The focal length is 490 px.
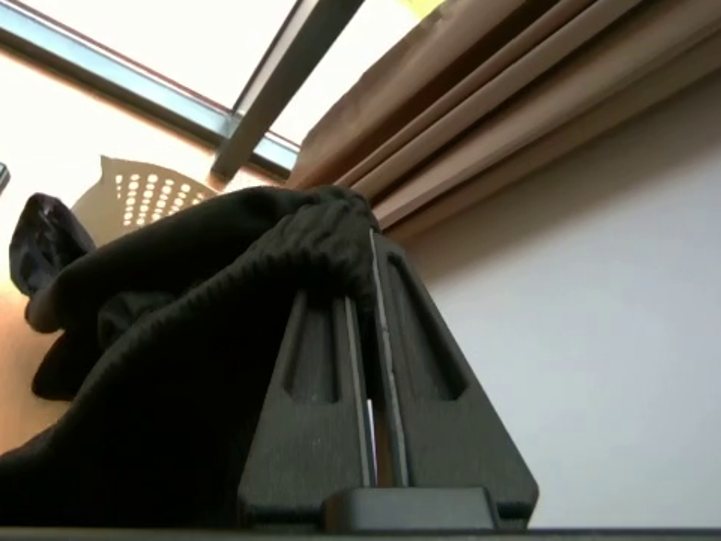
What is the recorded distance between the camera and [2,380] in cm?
93.6

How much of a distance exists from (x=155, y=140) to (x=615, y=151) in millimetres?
1074

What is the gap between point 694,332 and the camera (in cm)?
63.1

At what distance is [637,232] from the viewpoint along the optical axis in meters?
0.743

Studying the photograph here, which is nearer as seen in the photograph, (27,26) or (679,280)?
(679,280)

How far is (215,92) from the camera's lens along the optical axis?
1395 millimetres

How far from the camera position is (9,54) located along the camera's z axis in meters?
1.135

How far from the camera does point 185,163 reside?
51.03 inches

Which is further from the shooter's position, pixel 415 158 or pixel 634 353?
pixel 415 158

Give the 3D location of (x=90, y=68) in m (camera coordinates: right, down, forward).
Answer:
(-0.710, -0.534, 1.216)

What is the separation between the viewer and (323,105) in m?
1.498

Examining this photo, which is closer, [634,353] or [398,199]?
[634,353]

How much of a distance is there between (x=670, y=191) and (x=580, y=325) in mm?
225

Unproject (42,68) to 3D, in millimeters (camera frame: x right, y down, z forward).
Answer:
(-814, -519, 1169)

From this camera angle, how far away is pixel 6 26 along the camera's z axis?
113.4 centimetres

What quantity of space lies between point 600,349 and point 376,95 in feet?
2.019

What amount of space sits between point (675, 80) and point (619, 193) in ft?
0.552

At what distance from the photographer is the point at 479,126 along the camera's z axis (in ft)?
2.765

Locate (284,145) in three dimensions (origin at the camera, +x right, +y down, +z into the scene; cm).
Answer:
(-23.8, -39.1, 150.0)

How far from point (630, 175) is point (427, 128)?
33.2 cm

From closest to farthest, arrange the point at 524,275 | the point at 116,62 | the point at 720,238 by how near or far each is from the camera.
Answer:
the point at 720,238 < the point at 524,275 < the point at 116,62

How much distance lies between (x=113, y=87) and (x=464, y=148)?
0.958m

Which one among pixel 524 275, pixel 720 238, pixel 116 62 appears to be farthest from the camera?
pixel 116 62
